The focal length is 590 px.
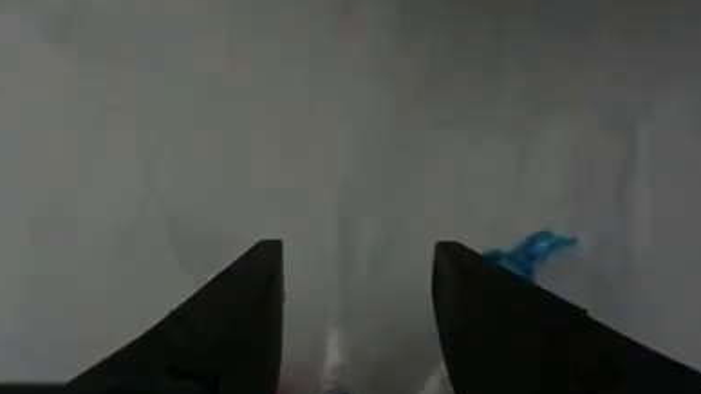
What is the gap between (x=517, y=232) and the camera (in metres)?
0.154

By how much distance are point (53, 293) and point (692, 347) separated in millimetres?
168

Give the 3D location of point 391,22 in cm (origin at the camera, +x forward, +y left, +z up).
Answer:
(17.9, -1.2, 5.4)

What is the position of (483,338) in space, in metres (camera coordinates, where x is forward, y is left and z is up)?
(0.086, -0.019, -0.020)

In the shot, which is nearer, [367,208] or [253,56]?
[367,208]

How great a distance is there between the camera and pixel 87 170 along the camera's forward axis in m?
0.177

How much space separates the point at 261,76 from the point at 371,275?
2.78 inches

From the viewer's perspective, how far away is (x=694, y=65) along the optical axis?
0.162 meters

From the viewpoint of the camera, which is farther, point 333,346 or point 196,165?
point 196,165

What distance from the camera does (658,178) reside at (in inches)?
6.07

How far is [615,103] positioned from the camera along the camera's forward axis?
0.162 metres

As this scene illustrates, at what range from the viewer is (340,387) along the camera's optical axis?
148 mm

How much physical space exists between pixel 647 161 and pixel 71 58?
17.9 cm

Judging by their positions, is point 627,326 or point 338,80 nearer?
point 627,326

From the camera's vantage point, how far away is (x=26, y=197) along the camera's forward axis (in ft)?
0.580

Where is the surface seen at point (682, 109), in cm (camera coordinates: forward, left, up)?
(15.9, -8.8, 2.3)

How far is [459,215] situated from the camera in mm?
158

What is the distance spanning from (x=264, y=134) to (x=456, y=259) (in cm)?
9.0

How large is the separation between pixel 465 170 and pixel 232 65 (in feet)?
0.259

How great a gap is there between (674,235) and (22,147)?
0.191 m

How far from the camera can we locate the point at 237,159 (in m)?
0.171
